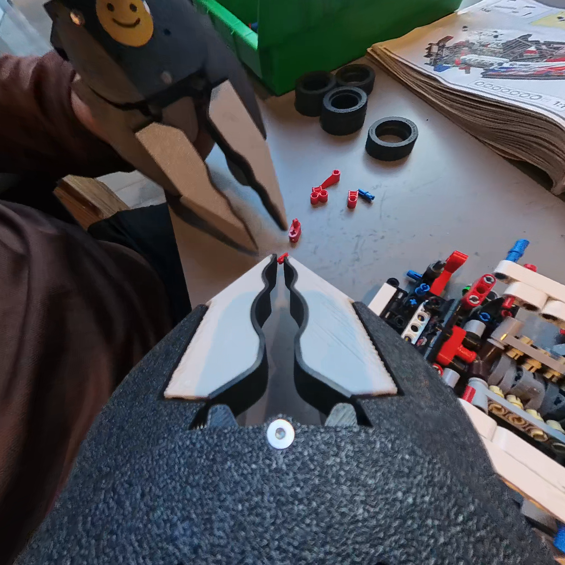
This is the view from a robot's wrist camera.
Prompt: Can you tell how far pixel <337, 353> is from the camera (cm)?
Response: about 7.5 cm

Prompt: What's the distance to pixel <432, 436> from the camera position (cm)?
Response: about 5.5 cm

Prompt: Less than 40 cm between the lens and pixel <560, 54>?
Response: yes

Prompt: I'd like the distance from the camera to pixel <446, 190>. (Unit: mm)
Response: about 198 mm

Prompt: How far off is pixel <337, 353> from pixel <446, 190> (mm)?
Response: about 199 mm

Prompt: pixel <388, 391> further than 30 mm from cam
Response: yes

